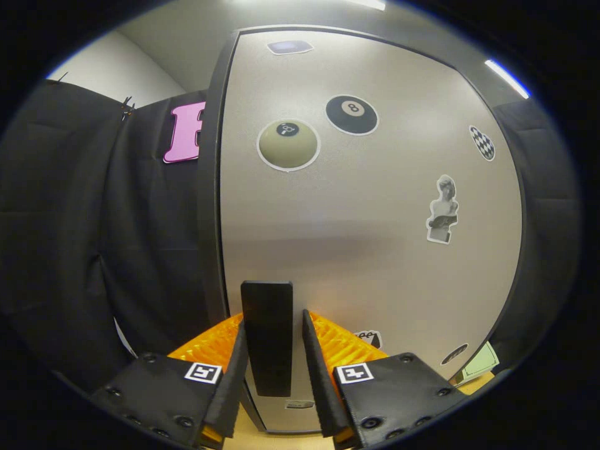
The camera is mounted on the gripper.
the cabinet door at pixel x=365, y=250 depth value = 5.4 inches
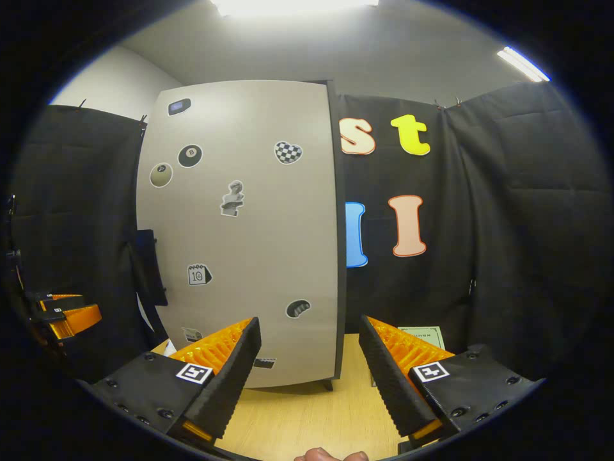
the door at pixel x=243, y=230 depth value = 12.9 inches
